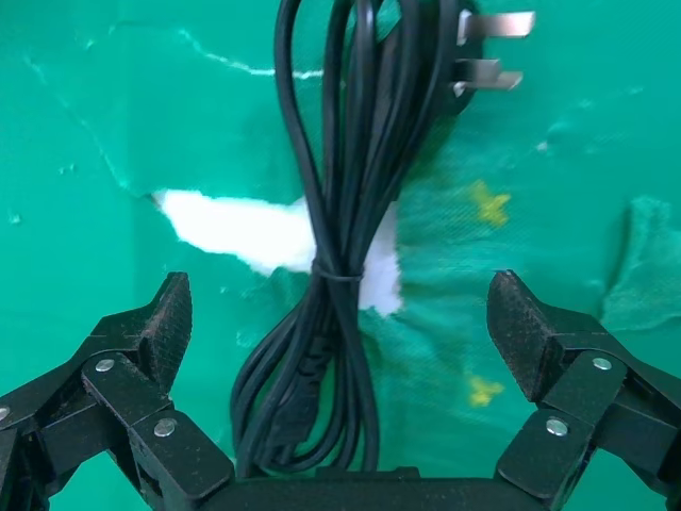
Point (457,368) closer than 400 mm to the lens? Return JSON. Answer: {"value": true}
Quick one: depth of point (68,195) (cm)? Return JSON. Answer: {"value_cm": 21.6}
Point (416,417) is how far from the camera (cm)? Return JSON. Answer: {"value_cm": 19.5}
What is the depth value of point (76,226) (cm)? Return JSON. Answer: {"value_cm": 21.7}
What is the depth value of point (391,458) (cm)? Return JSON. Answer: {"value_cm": 20.0}
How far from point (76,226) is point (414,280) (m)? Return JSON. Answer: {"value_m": 0.163}
